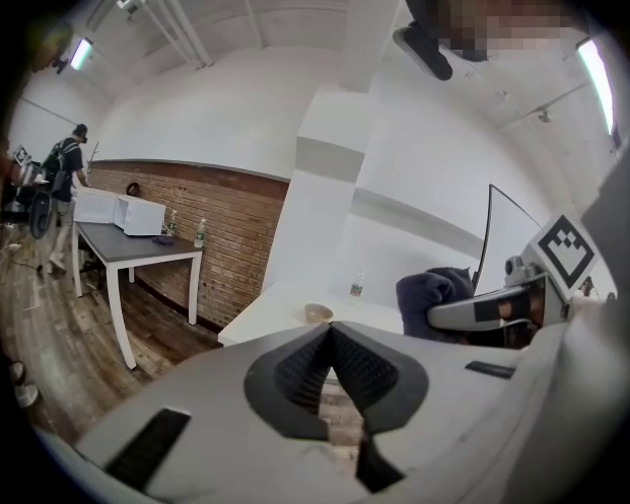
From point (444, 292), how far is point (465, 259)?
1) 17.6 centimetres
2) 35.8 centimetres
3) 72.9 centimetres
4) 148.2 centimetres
4
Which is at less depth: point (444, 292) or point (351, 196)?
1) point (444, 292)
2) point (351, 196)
1
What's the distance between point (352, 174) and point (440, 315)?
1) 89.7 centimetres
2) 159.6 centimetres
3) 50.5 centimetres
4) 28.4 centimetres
1
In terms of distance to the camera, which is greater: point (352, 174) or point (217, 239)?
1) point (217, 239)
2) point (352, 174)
1
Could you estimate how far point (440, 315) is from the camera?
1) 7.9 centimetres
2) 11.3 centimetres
2
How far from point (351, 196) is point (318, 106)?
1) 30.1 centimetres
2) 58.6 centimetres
2
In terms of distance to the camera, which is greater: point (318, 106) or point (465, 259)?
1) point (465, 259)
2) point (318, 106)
1
